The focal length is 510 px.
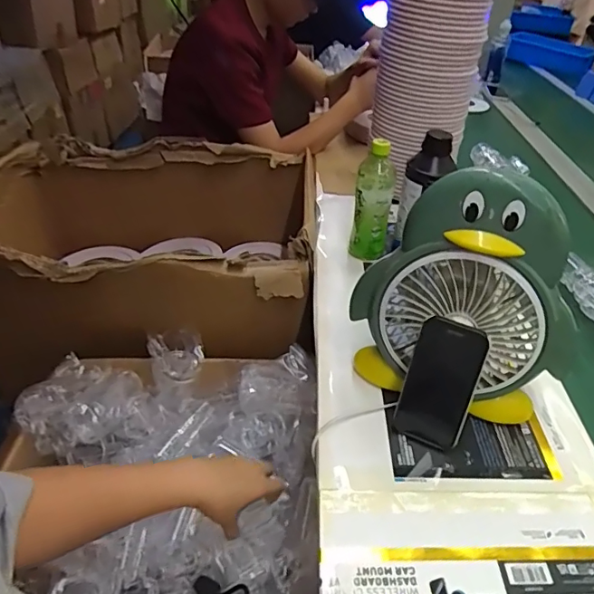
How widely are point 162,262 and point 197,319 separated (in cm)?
14.3

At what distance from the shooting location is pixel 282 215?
1.27 metres

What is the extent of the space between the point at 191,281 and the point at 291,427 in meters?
0.29

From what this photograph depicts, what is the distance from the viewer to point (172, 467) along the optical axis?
0.54m

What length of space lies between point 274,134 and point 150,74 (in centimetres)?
61.0

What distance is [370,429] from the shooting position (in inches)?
23.65

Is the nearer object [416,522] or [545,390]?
[416,522]

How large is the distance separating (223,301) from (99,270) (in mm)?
195

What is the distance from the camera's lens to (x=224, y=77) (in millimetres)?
1316

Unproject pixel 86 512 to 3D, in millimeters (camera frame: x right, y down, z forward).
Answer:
(-193, 199, 491)

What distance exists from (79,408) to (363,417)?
1.359 ft

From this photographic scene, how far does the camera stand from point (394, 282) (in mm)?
576

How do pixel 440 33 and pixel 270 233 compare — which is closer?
pixel 440 33

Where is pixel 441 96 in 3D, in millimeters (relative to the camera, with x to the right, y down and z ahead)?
(293, -406, 1011)

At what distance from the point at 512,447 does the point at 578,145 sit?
5.811 ft

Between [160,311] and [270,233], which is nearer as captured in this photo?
[160,311]

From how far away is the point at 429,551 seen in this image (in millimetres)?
484

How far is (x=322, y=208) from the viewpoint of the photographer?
107.7 centimetres

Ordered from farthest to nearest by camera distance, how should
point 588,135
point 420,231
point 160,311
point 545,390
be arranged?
point 588,135
point 160,311
point 545,390
point 420,231

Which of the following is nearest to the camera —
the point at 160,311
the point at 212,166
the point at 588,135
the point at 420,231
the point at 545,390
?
the point at 420,231

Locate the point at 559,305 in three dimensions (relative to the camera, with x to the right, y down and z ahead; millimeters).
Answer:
(293, 9, 544)

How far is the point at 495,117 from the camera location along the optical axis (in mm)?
1628

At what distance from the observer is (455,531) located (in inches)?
19.72
